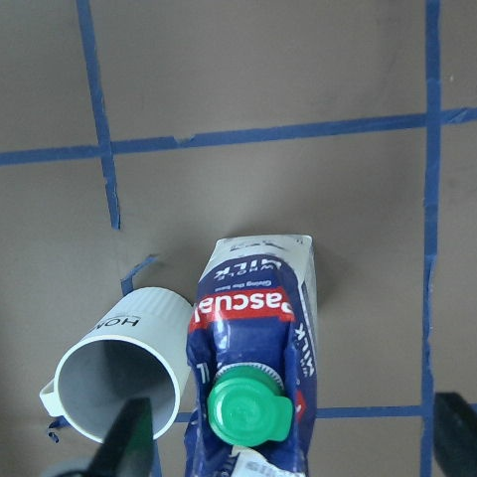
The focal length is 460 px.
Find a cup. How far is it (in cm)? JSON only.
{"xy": [130, 357], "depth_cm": 39.0}
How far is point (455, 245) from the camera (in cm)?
35.4
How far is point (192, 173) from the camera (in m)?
0.357
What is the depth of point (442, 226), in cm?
35.1
